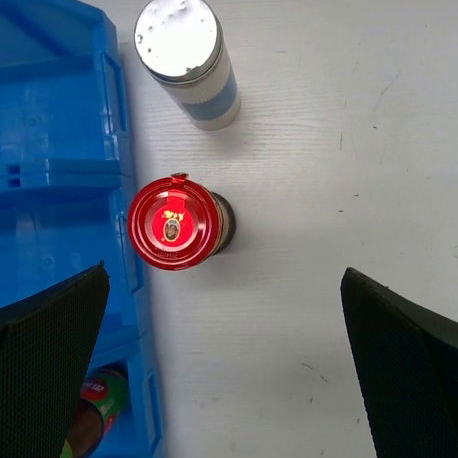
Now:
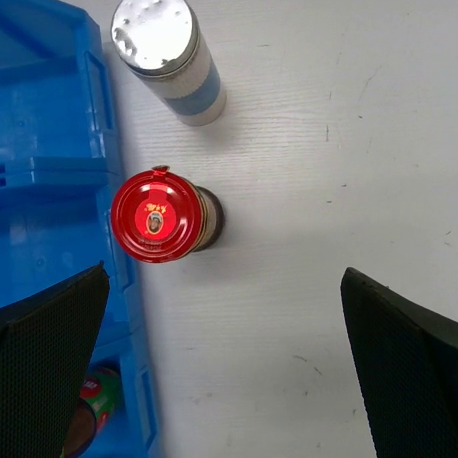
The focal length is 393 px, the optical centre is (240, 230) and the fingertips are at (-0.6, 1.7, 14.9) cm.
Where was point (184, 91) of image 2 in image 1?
[203, 97]
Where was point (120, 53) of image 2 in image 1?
[143, 58]
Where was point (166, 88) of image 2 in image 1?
[186, 94]
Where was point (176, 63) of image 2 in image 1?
[199, 71]
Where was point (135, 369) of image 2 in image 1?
[142, 373]
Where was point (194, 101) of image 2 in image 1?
[211, 107]
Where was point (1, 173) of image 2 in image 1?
[16, 174]
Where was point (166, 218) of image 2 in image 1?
[183, 226]
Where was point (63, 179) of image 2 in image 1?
[78, 181]
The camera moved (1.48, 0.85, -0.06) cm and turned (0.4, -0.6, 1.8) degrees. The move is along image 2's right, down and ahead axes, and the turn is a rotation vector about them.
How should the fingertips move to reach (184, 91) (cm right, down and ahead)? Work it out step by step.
Same point in image 1: (203, 97)
Lens distortion: small
Corrected for the turn = (203, 97) rotated by (-0.4, 0.6, -1.8) degrees = (203, 101)
Disparity in x = 203 - 184 = 19 px
Pixels from centre = 203 - 240 = -37 px
Depth = (focal length × move right - pixels from centre × move ahead) / disparity = (393 × 1.48 - (-37) × (-0.06)) / 19 = (581.64 - 2.22) / 19 = 579.42 / 19 = 30.5 cm
Right of the camera = (x - centre x) × depth / focal length = (184 - 240) × 30.5 / 393 = -4.3 cm
Down from the camera = (y - centre y) × depth / focal length = (91 - 230) × 30.5 / 393 = -10.8 cm
Offset = (right, down, depth) - fingertips = (-4.3, -10.8, 30.5) - (-0.6, 1.7, 14.9) = (-3.7, -12.5, 15.6) cm
If I closed now, would that point be between the fingertips? no
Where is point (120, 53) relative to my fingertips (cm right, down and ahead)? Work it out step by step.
Same point in image 1: (143, 58)
Lens distortion: small
Corrected for the turn = (143, 58) rotated by (-0.4, 0.6, -1.8) degrees = (142, 65)
Disparity in x = 142 - 120 = 22 px
Pixels from centre = 142 - 240 = -98 px
Depth = (focal length × move right - pixels from centre × move ahead) / disparity = (393 × 1.48 - (-98) × (-0.06)) / 22 = (581.64 - 5.88) / 22 = 575.76 / 22 = 26.2 cm
Right of the camera ≈ -8.1 cm
Down from the camera ≈ -12.0 cm
Offset = (right, down, depth) - fingertips = (-8.1, -12.0, 26.2) - (-0.6, 1.7, 14.9) = (-7.5, -13.7, 11.3) cm
If I closed now, would that point be between the fingertips? no
